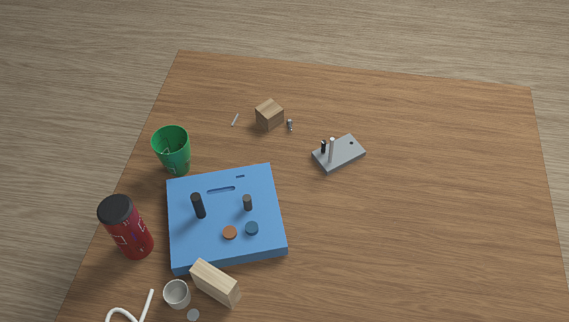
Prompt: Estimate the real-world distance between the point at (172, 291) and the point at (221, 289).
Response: 110 millimetres

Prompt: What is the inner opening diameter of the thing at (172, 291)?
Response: 36 millimetres

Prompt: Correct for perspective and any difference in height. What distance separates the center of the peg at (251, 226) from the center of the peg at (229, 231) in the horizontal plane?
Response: 37 millimetres

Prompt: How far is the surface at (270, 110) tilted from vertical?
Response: 90°

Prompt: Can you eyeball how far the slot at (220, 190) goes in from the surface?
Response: 7 millimetres

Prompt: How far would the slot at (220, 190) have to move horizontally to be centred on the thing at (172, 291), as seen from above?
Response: 190 millimetres

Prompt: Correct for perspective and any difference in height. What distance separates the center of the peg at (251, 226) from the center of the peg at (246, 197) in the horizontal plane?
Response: 43 millimetres

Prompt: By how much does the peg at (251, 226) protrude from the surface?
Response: 11 millimetres

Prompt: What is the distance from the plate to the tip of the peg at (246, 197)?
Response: 34 millimetres

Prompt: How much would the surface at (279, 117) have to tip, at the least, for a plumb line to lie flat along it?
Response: 0°

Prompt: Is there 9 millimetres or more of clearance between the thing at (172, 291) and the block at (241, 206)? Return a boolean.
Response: true

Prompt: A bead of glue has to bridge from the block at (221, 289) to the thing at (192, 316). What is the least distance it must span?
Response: 29 millimetres

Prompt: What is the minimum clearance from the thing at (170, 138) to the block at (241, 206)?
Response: 17 millimetres

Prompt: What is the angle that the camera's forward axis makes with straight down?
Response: 36°

